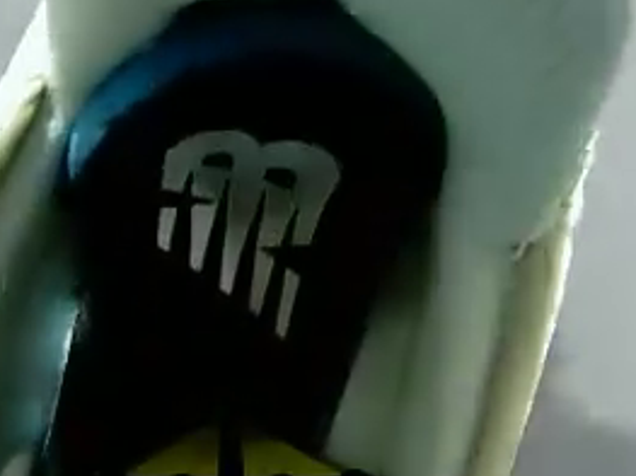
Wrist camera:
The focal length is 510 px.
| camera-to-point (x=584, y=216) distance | 6.2 inches |
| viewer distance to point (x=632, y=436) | 6.0 inches |
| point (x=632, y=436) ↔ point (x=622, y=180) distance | 3.6 inches |
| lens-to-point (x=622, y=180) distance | 6.3 inches |
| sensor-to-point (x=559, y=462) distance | 5.7 inches |
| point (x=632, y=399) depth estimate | 6.0 inches |
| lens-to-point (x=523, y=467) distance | 5.7 inches |
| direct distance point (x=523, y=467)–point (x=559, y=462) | 0.6 inches |
